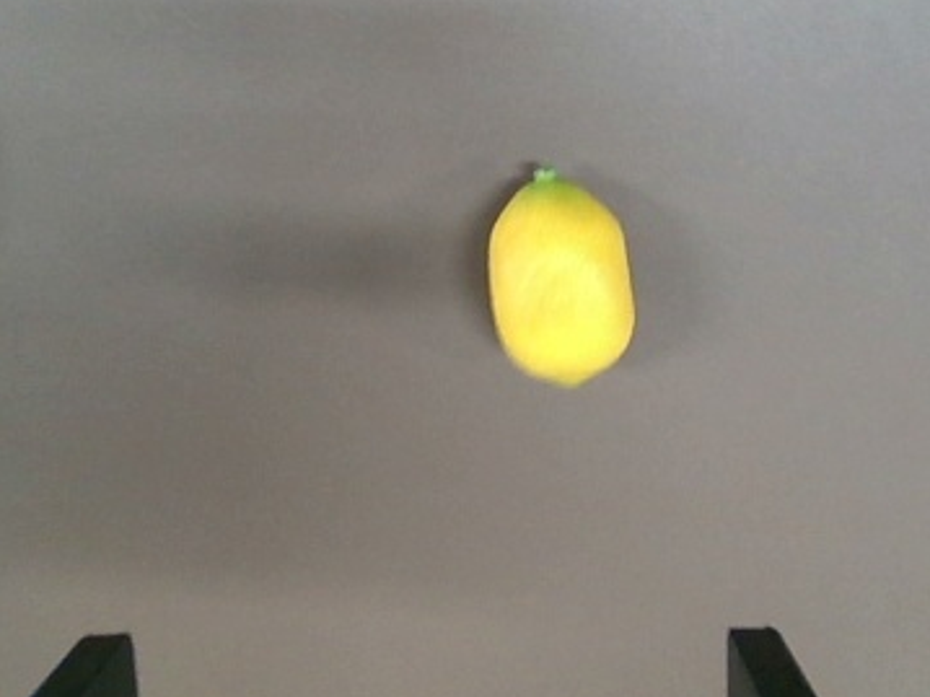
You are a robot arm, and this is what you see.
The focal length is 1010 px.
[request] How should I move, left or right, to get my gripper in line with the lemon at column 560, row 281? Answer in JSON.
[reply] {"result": "right"}
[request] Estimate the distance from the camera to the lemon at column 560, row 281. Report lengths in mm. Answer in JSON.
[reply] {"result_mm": 402}
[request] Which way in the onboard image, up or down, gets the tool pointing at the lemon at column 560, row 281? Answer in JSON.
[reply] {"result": "up"}
